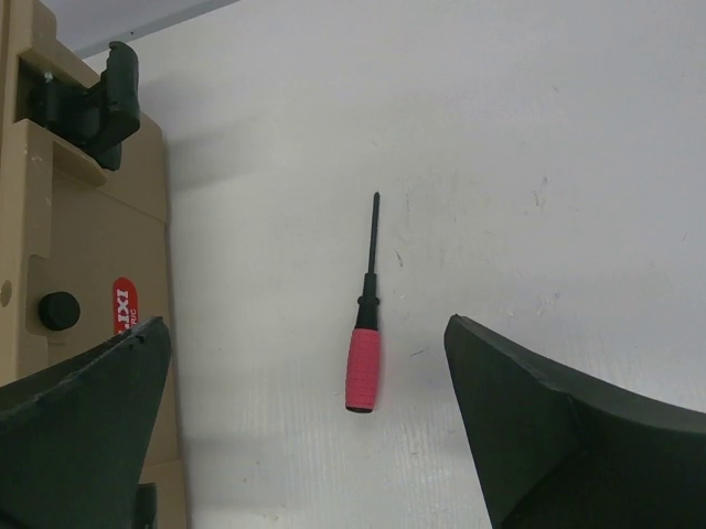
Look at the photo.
In this wrist-cam shot, is the screwdriver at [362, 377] right of the fingers? (yes/no) yes
Give the along-axis distance from the fingertip plane to the screwdriver. Round it. Tell me briefly. Close to 6 cm.
